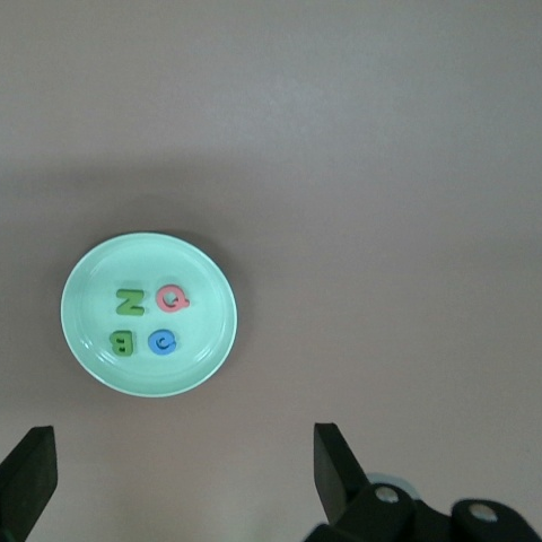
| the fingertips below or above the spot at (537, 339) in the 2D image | Below. |
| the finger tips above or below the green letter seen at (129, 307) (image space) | Below. |
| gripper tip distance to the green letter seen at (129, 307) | 355mm. |
